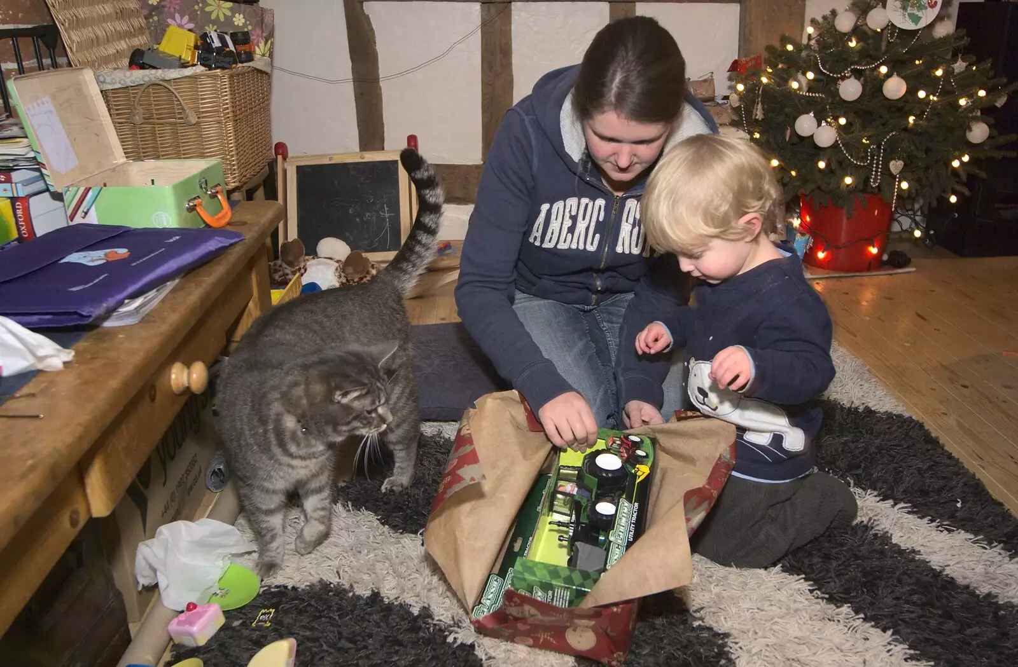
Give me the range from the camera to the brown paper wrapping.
1.59 metres.
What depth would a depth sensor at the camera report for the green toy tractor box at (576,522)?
1.57 metres.
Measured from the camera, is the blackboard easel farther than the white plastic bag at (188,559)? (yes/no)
Yes.
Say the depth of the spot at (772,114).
3.02 metres.
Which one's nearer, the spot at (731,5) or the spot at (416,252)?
The spot at (416,252).
